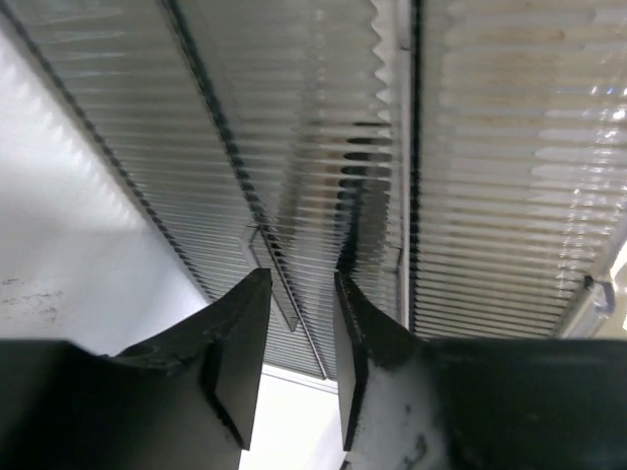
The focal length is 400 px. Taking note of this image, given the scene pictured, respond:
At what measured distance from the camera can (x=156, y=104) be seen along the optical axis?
0.110m

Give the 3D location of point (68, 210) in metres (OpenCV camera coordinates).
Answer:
(-0.081, -0.008, 0.131)

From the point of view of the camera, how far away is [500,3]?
2.57 inches

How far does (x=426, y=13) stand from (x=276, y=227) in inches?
3.22

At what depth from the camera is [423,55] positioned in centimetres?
7.6

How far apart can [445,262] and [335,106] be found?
5.9 cm

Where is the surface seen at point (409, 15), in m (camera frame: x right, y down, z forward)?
(0.017, -0.040, 0.071)

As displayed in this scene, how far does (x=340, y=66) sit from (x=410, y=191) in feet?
0.121

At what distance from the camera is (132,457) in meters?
0.049

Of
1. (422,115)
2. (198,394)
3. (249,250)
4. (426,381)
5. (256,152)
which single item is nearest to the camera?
(426,381)

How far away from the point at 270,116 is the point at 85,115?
6.5cm

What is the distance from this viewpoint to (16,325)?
4.69 inches

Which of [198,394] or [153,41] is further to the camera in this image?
[153,41]

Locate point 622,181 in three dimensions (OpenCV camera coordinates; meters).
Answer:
(0.065, -0.011, 0.082)

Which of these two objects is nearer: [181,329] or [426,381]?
[426,381]

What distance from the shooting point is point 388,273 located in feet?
0.440

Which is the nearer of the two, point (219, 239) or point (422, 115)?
point (422, 115)

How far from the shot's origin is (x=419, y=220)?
0.110 metres

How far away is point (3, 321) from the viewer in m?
0.116

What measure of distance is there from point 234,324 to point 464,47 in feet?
0.243

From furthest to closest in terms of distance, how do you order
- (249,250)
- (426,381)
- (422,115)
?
1. (249,250)
2. (422,115)
3. (426,381)

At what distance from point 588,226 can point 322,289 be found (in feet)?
0.303

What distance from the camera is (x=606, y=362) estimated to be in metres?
0.033
